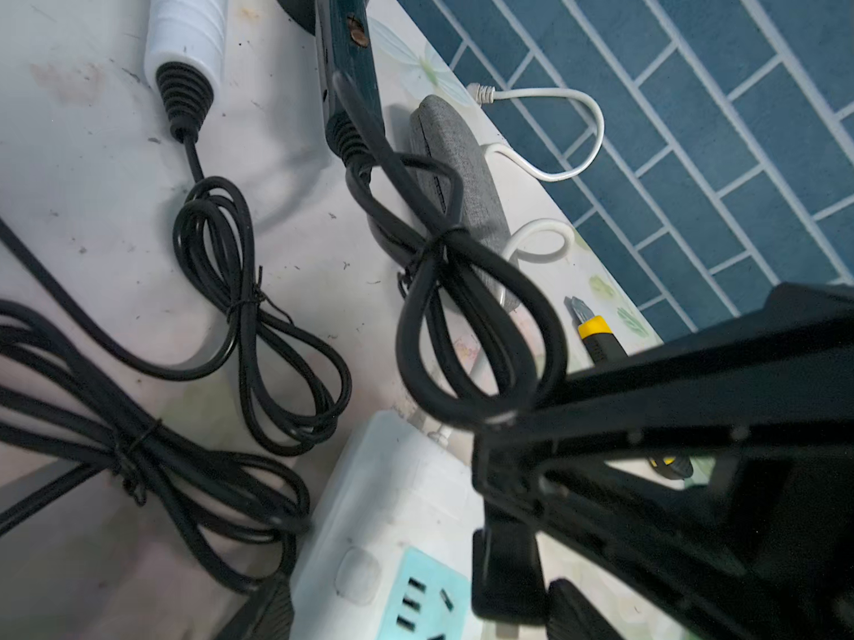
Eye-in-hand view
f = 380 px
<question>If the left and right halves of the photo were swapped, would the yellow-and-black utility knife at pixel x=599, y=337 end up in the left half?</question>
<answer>yes</answer>
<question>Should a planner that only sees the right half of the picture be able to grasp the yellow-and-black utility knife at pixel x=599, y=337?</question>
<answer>yes</answer>
